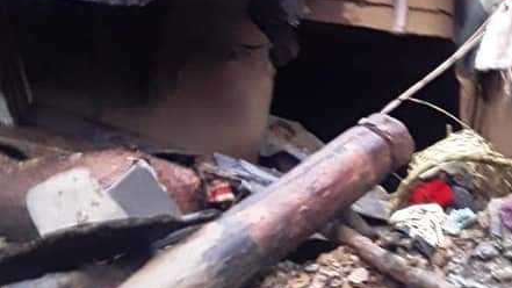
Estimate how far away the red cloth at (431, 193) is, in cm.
490.6
